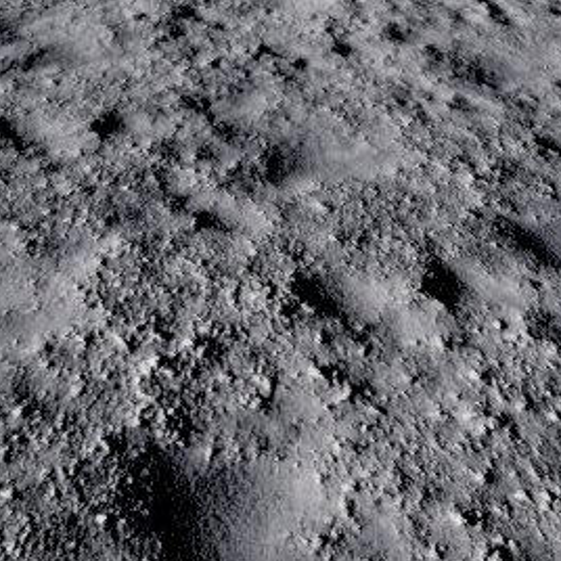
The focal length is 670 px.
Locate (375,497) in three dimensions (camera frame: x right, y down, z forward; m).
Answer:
(0.51, 1.17, 3.46)

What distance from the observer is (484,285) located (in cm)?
535

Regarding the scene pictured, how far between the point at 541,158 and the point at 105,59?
553 centimetres

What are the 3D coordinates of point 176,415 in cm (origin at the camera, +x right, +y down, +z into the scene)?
(-62, 82, 387)

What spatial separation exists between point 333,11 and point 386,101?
386 cm

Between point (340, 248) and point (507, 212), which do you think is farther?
point (507, 212)

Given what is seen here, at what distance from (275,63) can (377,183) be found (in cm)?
346

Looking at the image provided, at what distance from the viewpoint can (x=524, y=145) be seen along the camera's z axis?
7.73 meters

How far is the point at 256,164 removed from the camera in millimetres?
6919

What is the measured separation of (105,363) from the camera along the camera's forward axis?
4.21m

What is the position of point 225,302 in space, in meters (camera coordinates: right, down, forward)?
(-0.41, 0.19, 4.88)

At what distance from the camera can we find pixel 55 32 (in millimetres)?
10060

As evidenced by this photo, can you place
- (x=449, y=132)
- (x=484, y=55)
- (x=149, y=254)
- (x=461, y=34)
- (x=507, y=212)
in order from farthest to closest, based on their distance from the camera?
(x=461, y=34)
(x=484, y=55)
(x=449, y=132)
(x=507, y=212)
(x=149, y=254)

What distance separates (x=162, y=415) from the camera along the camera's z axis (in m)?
3.86

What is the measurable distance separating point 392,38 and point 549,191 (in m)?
4.79

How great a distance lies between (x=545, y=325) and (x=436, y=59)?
19.8 ft

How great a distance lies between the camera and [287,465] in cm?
360

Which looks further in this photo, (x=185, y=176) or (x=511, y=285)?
(x=185, y=176)

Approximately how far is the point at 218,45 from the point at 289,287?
5.95 metres

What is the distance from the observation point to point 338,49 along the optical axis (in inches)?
400

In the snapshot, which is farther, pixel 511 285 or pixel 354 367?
pixel 511 285

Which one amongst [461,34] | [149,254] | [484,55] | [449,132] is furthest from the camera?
[461,34]

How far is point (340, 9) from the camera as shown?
11892 mm
